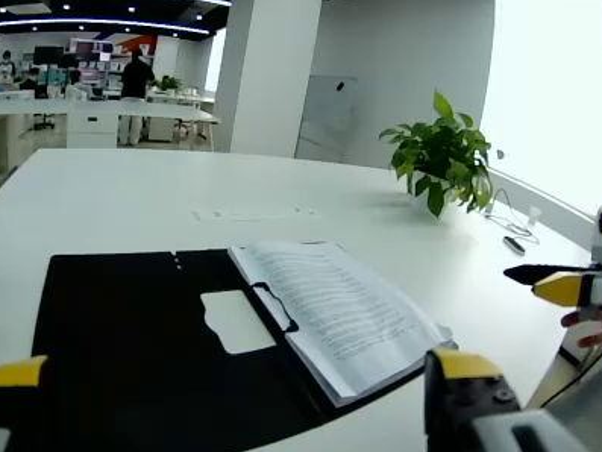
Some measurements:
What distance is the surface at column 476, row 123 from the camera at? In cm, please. I'd say 226.9 cm.
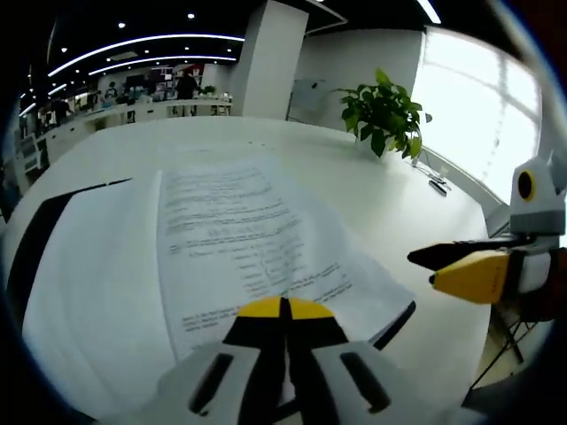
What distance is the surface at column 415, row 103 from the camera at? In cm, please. I'd say 49.5 cm.
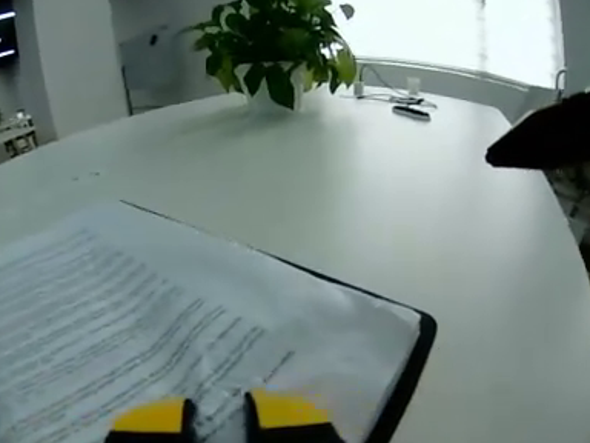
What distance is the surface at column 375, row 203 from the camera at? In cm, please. I'd say 29.8 cm.
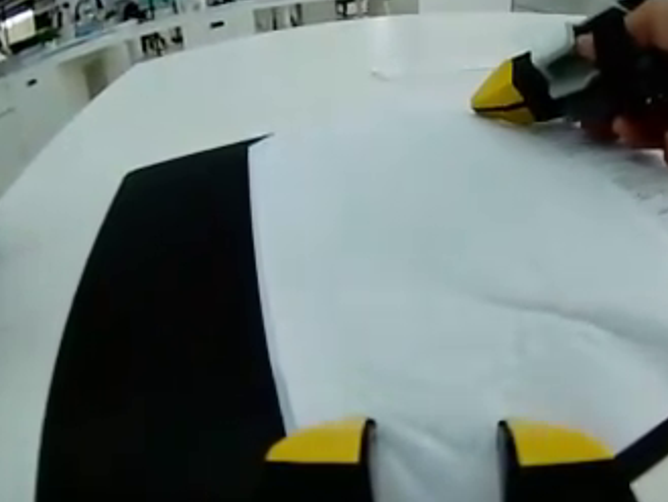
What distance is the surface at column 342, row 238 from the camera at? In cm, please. I'd say 20.8 cm.
